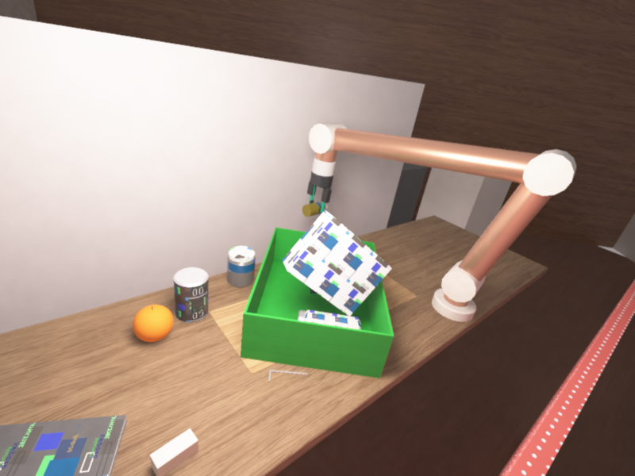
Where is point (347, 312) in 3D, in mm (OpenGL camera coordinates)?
(68, -170, -780)

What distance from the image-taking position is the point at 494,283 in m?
1.163

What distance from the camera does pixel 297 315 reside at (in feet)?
2.822

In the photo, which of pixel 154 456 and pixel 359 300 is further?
pixel 359 300

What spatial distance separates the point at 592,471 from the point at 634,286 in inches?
55.46

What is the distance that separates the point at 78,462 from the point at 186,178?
0.766m

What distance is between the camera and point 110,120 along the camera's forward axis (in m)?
0.863

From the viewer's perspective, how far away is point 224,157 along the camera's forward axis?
3.632 feet

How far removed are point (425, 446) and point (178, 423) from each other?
1281mm

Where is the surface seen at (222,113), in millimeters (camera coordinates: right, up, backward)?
(-290, 382, -1039)

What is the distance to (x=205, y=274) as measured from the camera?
0.776m

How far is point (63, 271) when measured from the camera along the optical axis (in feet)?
3.112

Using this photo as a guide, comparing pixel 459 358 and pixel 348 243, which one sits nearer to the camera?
pixel 348 243

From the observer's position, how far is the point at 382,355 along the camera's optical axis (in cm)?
69.6

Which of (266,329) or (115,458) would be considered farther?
(266,329)

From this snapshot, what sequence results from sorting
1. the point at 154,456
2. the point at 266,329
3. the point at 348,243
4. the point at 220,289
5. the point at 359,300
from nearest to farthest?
the point at 154,456
the point at 266,329
the point at 348,243
the point at 359,300
the point at 220,289

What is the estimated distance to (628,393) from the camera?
193.5 centimetres

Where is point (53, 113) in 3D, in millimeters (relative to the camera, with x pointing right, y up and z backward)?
(-611, 287, -786)

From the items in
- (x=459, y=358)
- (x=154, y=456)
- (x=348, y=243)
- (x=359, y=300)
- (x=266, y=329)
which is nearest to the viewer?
(x=154, y=456)

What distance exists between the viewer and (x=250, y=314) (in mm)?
665

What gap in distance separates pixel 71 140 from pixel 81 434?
2.183ft

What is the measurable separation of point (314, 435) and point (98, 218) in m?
0.807

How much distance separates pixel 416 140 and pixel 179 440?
0.835m
